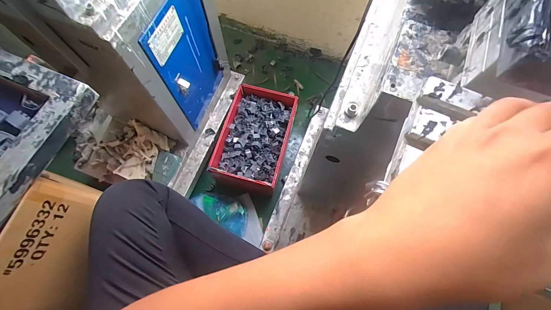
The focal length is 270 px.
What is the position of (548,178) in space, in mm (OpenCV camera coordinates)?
(121, 11, 119)

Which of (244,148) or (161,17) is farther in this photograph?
(244,148)

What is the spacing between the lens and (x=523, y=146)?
5.10 inches

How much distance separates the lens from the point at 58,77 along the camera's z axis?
424mm

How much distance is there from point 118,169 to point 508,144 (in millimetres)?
964

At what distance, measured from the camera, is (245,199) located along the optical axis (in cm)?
107.1

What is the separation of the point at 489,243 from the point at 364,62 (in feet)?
1.26

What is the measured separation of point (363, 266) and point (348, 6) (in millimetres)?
1085

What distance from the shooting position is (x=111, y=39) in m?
0.51

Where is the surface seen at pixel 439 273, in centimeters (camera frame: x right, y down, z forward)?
(7.4, 5.3, 12.0)

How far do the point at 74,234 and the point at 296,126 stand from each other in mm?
848

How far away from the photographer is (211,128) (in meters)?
1.03

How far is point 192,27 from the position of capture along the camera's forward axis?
2.400 ft

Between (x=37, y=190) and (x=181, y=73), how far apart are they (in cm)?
47.1

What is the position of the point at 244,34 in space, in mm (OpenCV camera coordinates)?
(-148, -581, 1293)

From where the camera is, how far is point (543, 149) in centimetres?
12.4

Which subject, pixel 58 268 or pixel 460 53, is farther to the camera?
pixel 58 268

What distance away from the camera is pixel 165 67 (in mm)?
676

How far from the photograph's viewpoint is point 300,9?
1089mm

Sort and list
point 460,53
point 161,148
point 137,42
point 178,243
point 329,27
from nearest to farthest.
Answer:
point 460,53 < point 178,243 < point 137,42 < point 161,148 < point 329,27

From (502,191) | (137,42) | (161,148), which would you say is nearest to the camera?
(502,191)

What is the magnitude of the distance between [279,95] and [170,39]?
0.49 metres

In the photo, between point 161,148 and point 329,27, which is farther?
point 329,27
